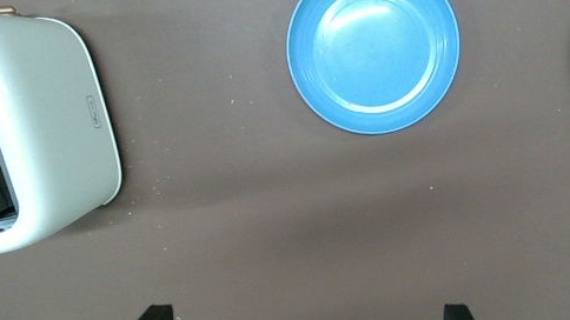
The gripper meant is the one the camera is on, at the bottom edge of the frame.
Q1. Does the TCP fall short of the toaster at x=38, y=154 after 400 mm along its heading? True or false?
A1. false

Q2. How far forward, along the gripper's axis, is the blue plate at x=373, y=48 from the tips of the jaws?
A2. 390 mm

Q3. How much left-right adjustment before the fingers are lined up with the blue plate at x=373, y=48?
A3. right by 50 mm

Q4. I need to point straight at the toaster at x=38, y=154. How much left/right, how much up/down?
A4. left by 267 mm; up by 28 mm

Q5. Using the camera on the wrist, should the hand be nudged up or down to point right at the blue plate at x=373, y=48?
A5. up

